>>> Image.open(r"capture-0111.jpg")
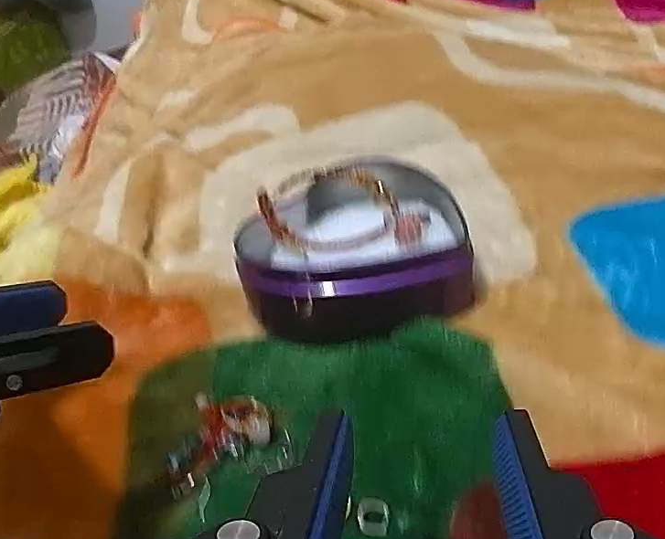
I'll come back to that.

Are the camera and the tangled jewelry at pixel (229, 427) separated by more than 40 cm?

no

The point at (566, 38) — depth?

56.3 cm

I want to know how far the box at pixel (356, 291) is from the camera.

21.6 cm

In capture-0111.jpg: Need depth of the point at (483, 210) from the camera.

27.7 cm

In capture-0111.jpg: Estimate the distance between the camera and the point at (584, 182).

27.1 cm

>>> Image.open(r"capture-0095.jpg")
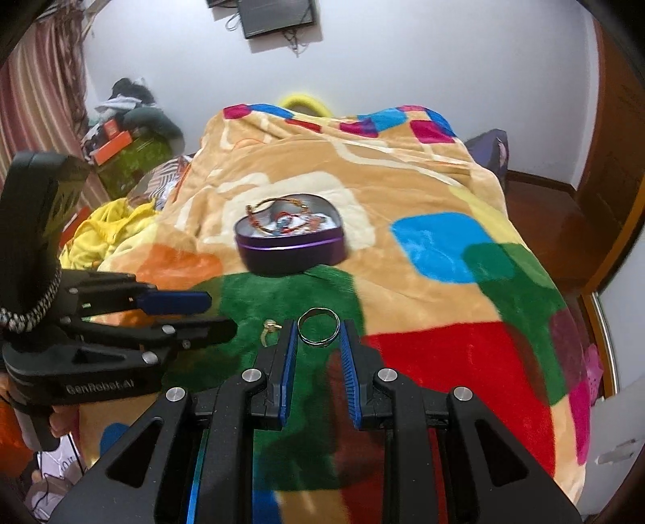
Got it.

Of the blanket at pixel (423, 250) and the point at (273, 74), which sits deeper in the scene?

the point at (273, 74)

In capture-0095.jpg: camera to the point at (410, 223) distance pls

24.2 cm

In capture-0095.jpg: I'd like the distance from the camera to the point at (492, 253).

19.7 cm

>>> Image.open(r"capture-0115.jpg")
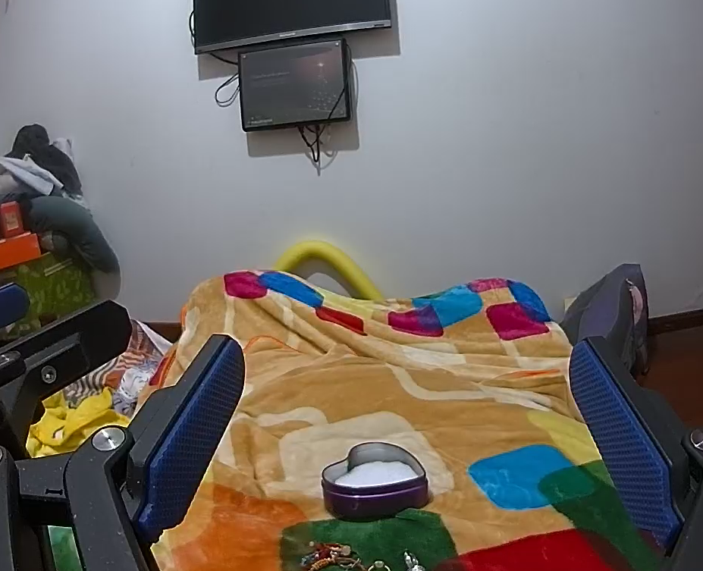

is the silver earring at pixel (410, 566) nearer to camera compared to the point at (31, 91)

yes

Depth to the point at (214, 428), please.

11.1 cm

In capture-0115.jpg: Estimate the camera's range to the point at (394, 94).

154.1 cm

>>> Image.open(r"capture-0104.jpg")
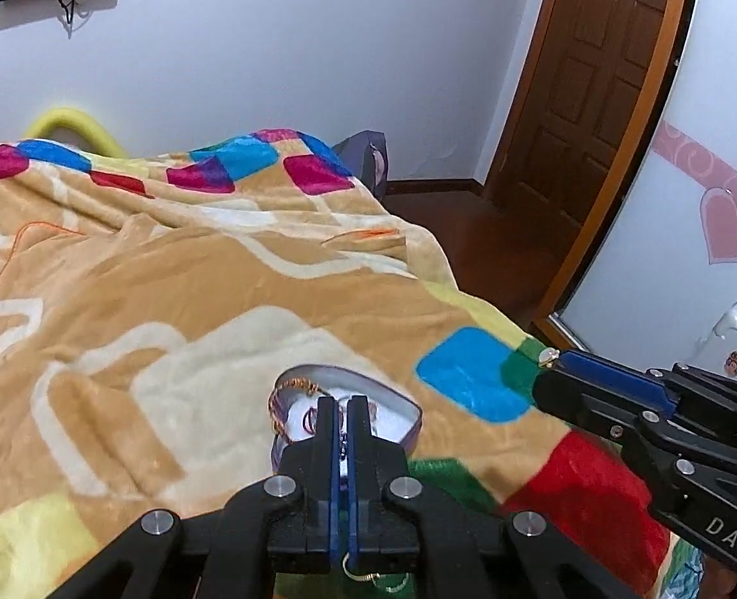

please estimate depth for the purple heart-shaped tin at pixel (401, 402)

26.1 cm

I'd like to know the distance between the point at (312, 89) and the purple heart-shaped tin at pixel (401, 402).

144.9 cm

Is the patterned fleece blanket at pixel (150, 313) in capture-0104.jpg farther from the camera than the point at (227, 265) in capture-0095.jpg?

yes

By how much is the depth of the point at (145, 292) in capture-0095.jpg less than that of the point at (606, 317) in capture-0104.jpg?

98.6 cm

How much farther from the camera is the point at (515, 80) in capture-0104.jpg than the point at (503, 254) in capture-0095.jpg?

161.5 cm

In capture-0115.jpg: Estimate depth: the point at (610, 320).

142.4 cm

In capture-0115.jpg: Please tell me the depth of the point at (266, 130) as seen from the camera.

158.3 cm

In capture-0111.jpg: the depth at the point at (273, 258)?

23.9 cm

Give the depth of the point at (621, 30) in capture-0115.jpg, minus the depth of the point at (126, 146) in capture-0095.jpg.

23.0 cm

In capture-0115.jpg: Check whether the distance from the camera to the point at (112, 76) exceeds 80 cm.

yes

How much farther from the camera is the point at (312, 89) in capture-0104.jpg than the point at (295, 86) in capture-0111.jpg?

99.1 cm

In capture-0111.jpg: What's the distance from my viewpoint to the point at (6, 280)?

28.7 cm

